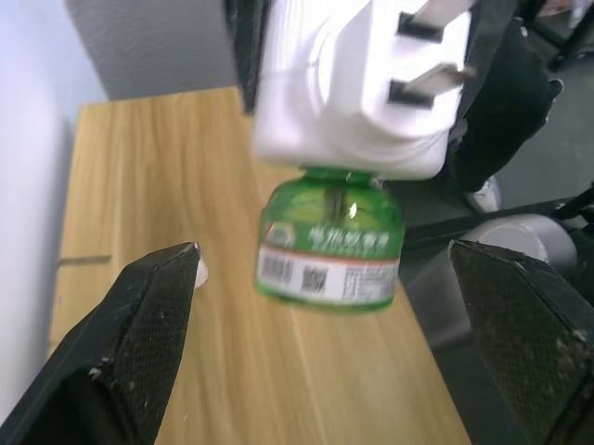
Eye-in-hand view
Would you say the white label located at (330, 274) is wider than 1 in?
No.

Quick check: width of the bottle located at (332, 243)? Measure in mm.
38 mm.

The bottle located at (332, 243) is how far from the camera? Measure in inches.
3.5 in.

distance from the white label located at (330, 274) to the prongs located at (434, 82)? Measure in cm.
4.8 cm.

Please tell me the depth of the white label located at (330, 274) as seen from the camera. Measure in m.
0.090 m.

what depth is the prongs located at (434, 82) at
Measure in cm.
7.0 cm.

